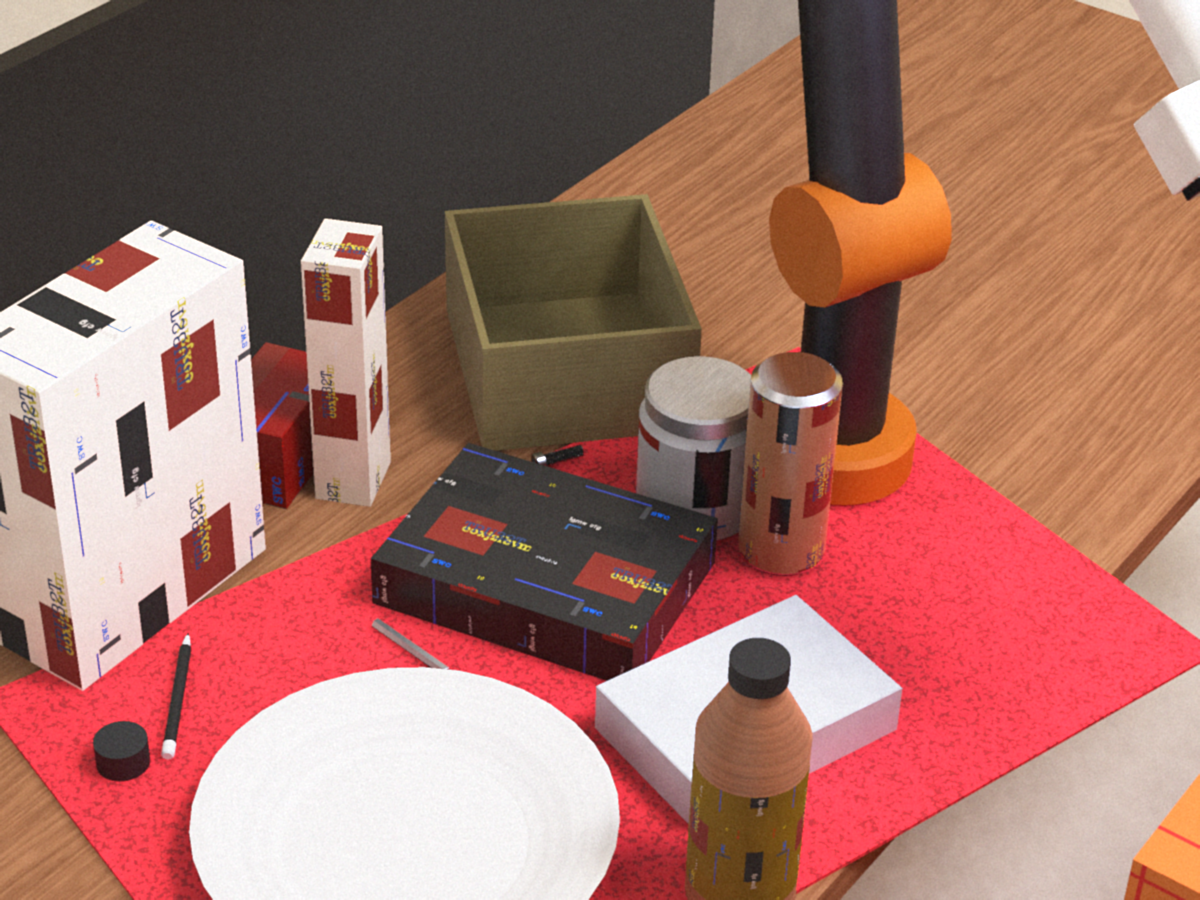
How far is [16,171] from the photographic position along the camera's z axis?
1658 millimetres

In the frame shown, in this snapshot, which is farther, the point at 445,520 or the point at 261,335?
the point at 261,335

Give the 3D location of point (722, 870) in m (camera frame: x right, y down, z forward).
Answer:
(0.062, 0.211, 1.213)

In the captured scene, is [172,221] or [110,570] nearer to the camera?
[110,570]

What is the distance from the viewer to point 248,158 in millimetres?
1857

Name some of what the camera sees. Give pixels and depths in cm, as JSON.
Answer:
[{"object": "jar", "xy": [695, 438], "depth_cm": 143.1}, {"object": "pen", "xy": [176, 699], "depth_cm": 135.2}]

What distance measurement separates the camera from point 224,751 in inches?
50.98

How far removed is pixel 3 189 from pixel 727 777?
75.4 cm

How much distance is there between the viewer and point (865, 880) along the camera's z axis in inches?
85.08

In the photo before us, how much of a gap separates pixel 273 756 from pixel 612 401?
0.362 m

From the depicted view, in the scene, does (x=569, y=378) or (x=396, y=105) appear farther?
(x=396, y=105)

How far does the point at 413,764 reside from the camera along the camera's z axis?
1.320m

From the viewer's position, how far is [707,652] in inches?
53.32

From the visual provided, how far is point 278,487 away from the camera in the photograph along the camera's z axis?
1.494 metres

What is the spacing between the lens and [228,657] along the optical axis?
139.1cm

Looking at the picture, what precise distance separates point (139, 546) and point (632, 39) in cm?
103.2

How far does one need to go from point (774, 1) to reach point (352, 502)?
135.6cm

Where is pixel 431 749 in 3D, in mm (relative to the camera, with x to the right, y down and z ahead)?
(-93, 165, 1327)
